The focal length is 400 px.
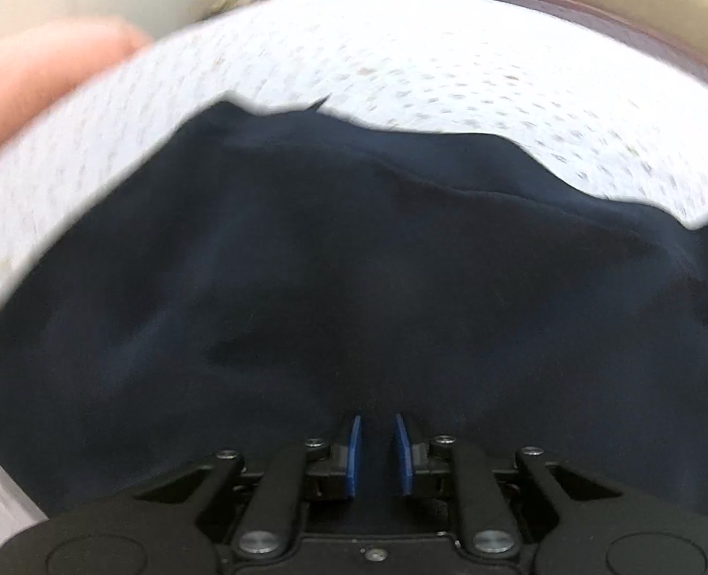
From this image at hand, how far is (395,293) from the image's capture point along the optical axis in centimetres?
14.9

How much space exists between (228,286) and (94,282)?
9.0cm

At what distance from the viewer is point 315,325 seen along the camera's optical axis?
149 millimetres

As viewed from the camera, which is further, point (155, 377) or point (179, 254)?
point (179, 254)

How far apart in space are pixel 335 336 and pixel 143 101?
0.43 m

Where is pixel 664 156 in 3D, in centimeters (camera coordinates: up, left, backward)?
(16.7, -35.7, -34.6)

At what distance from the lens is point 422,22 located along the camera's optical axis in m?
0.62

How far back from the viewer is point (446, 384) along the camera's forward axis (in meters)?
0.13

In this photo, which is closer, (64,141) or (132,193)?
(132,193)

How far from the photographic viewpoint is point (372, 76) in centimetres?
40.6

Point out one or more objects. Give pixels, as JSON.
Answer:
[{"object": "pink pillow", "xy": [25, 89]}]

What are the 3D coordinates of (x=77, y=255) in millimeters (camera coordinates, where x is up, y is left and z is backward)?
(23, 160, -191)

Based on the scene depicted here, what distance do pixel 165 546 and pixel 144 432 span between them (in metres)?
0.10

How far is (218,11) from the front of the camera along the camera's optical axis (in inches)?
51.35

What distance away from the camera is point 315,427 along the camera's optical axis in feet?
0.44

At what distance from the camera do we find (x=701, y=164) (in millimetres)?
356

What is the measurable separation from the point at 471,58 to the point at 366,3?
447 millimetres

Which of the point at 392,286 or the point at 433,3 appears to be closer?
the point at 392,286
